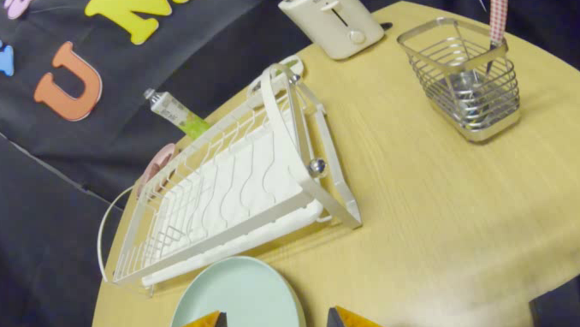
- How far would I have to move to get from the cream-coloured toaster located at (332, 17) to the round light-wood table located at (448, 217) in a straight line, in centimeters?
- It's about 39.0 cm.
- depth check: the spot at (425, 226) vs the cream-coloured toaster located at (332, 17), which is farther
- The cream-coloured toaster located at (332, 17) lies farther out.
- How far off is the spot at (424, 270) from whoever took this picture, in centimeters?
- Around 15.7 cm.
- Camera-to-spot at (80, 324) range, in centimeters?
- The depth is 58.6 cm.
- In three-dimensional space, how far apart are the spot at (424, 270) and the spot at (431, 171), in centimeters?
- roughly 9.7 cm
